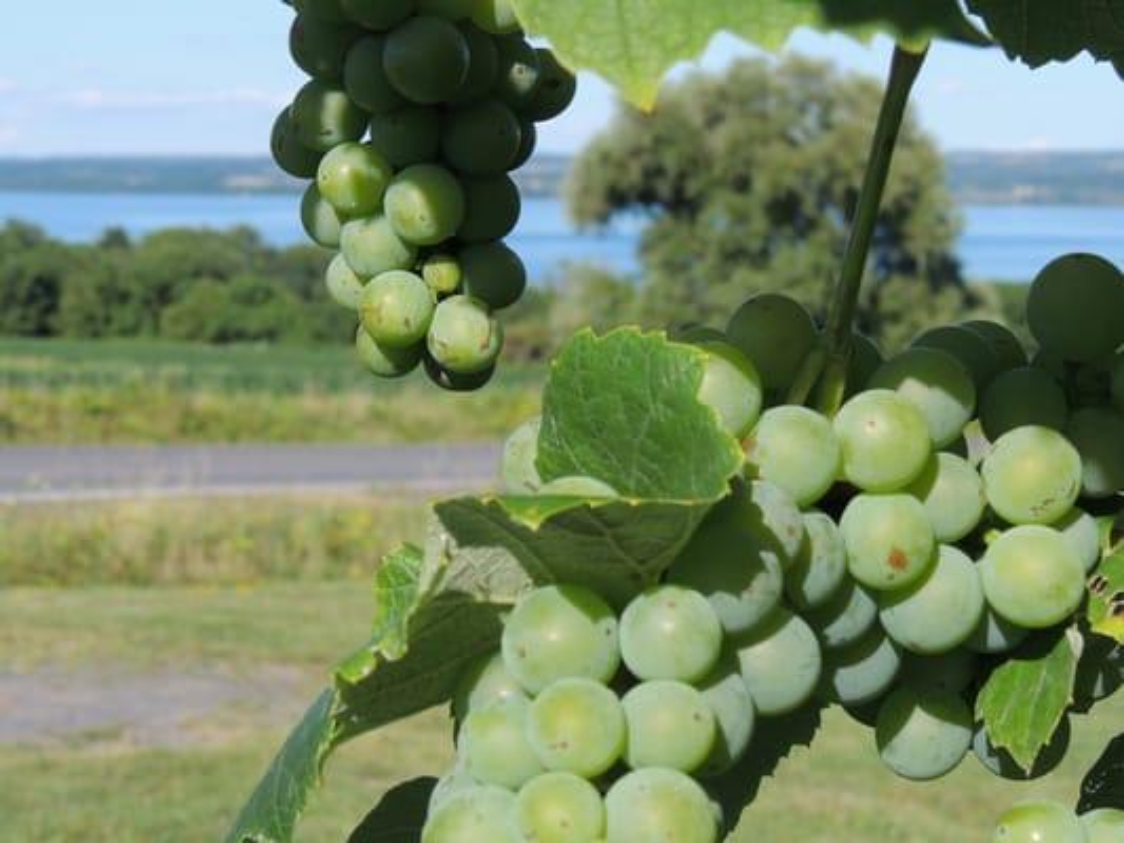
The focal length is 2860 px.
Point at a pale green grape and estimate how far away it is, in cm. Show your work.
Position in the image: (559, 637)
Edges: (502, 645), (616, 631)
Size in pixels = sqrt((616 - 502)**2 + (645 - 631)**2) = 115 px
Actual size ~ 1.4 cm
Depth = focal length * actual size / size in pixels = 2860 * 1.4 / 115 = 34.8 cm
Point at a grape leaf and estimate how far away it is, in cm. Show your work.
Position in the image: (1030, 694)
Edges: (1002, 747), (1066, 631)
Size in pixels = sqrt((1066 - 1002)**2 + (747 - 631)**2) = 132 px
Actual size ~ 1.9 cm
Depth = focal length * actual size / size in pixels = 2860 * 1.9 / 132 = 41.2 cm
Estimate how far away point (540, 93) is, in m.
0.488
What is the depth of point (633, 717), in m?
0.354
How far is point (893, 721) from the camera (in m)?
0.413
